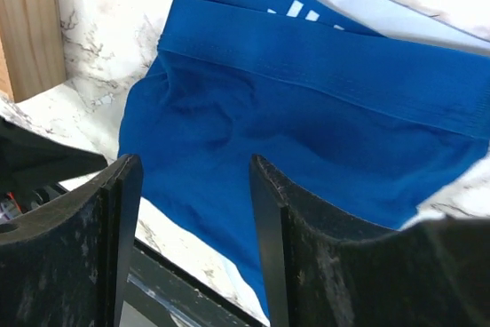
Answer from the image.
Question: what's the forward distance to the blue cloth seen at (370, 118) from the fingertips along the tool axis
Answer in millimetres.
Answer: about 17 millimeters

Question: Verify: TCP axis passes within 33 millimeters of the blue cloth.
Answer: no

